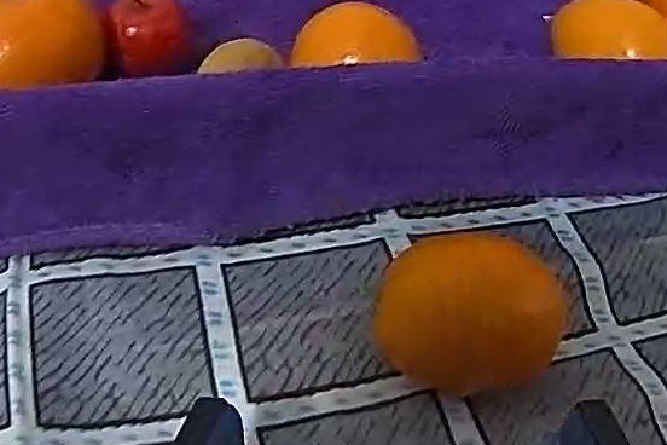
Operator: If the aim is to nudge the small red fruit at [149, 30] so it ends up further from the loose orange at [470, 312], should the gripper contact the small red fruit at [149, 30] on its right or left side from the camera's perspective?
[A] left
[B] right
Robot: [B] right
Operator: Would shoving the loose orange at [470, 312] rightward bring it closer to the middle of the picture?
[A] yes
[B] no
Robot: [B] no
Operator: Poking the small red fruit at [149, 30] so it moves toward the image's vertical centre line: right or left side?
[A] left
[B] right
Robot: [A] left
